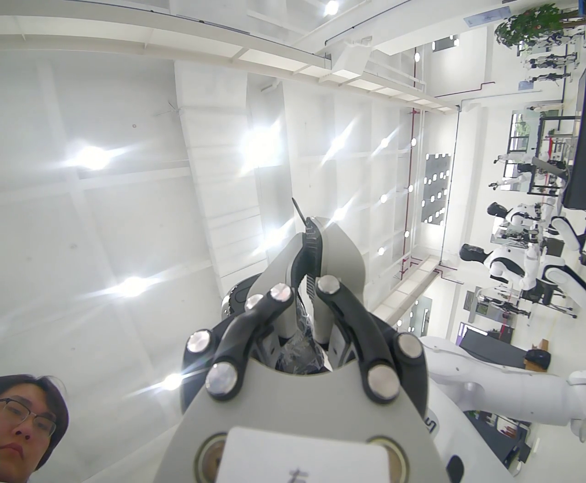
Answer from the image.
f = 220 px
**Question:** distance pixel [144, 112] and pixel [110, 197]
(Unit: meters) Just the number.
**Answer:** 1.59

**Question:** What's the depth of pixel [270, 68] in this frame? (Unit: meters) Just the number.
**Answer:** 4.40

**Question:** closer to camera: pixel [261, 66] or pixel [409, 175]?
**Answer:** pixel [261, 66]

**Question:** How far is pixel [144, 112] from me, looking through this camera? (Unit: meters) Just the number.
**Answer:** 3.65

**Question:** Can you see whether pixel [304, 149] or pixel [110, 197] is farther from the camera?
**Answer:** pixel [304, 149]

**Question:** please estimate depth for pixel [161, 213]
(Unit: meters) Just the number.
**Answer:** 4.01

